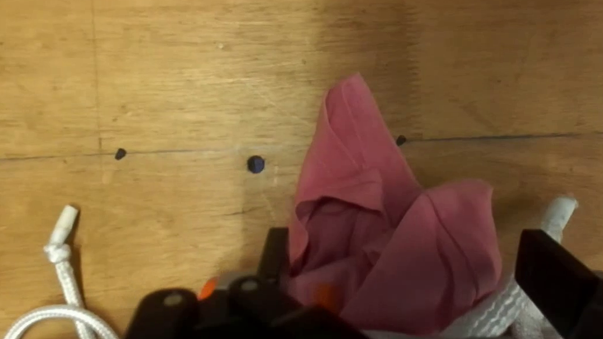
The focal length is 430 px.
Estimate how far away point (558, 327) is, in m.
0.13
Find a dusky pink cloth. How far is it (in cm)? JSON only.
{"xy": [409, 276], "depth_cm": 17.2}
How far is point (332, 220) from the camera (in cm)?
20.2
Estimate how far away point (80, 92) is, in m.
0.22
